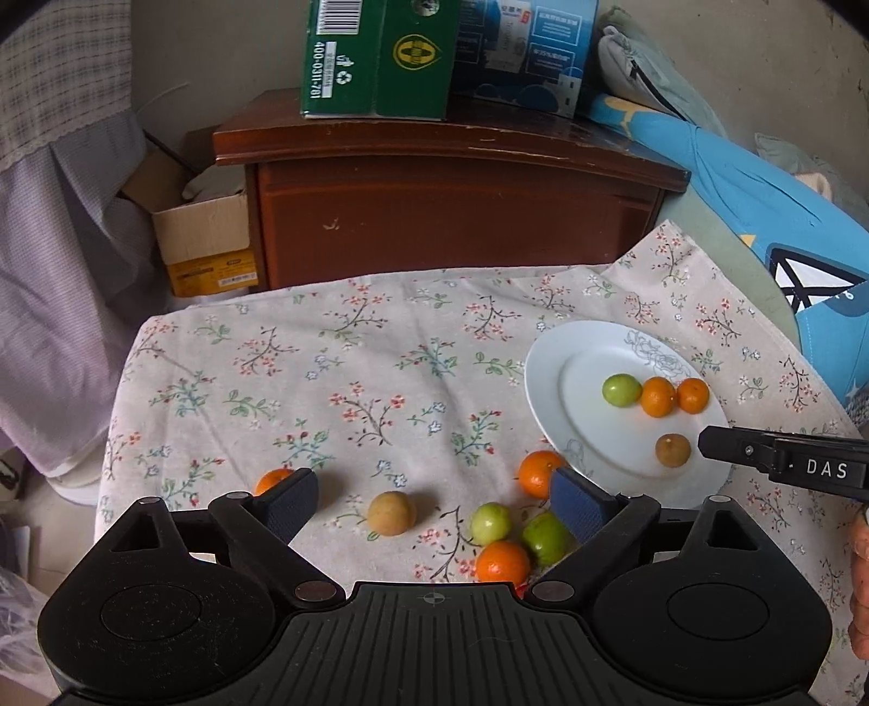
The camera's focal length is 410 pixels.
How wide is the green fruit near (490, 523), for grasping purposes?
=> 2.3cm
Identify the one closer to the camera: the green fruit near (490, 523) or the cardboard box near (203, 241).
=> the green fruit
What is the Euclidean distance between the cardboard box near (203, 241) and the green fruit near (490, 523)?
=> 44.4cm
